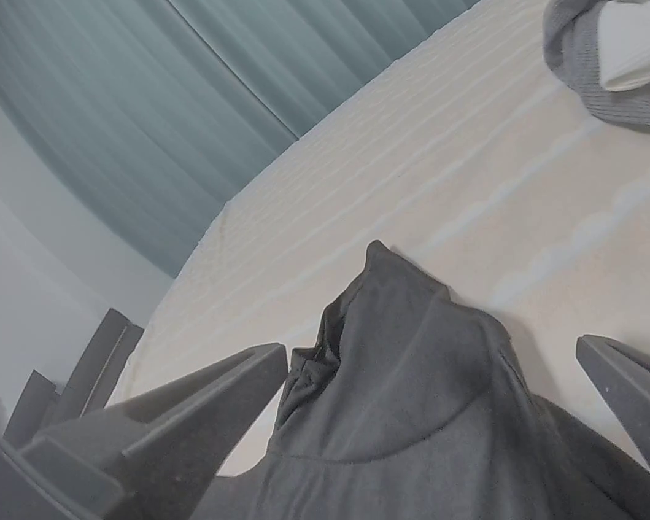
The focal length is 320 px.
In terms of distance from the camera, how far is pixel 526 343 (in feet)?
0.43

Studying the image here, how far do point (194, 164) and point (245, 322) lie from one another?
155.9 cm

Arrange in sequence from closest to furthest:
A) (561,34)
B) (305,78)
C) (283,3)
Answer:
(561,34)
(283,3)
(305,78)

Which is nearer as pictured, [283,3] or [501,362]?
[501,362]

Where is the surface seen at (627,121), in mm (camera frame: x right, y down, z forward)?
(178, -76, 120)

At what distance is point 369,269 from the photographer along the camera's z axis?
257 mm

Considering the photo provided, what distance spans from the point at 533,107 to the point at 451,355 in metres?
0.23

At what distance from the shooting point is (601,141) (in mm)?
143

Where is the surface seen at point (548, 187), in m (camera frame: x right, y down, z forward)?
(0.141, -0.042, 0.165)

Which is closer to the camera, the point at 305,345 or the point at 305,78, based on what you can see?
the point at 305,345

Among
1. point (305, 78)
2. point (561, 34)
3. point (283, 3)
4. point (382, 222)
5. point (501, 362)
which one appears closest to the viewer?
point (501, 362)

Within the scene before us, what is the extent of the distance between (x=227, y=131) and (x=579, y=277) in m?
1.67

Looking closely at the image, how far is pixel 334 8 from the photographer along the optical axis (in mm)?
1036

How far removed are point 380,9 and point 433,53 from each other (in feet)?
2.12

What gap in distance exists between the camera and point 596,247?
12.1 centimetres

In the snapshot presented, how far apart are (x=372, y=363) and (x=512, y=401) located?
0.318 feet

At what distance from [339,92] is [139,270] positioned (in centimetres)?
195.5

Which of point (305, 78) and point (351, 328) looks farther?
point (305, 78)

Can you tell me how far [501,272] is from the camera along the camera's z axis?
16.5cm

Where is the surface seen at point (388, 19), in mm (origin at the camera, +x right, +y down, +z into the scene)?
(201, -947, 1021)

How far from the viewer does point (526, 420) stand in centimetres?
10.7

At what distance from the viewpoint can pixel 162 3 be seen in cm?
113.8

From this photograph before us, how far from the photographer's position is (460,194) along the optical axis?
235 millimetres
